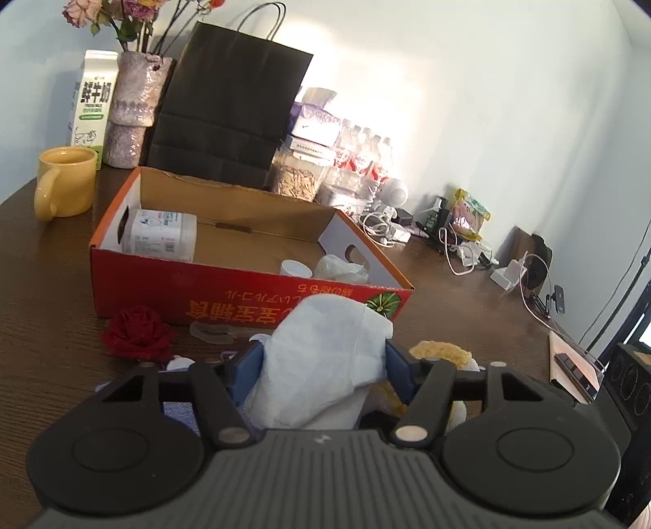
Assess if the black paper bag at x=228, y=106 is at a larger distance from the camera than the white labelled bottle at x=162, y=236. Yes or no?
yes
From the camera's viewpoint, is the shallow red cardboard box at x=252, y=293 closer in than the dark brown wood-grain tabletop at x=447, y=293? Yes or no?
yes
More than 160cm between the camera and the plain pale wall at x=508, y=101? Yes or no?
no
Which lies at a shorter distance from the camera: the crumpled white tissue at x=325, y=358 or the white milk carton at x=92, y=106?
the crumpled white tissue
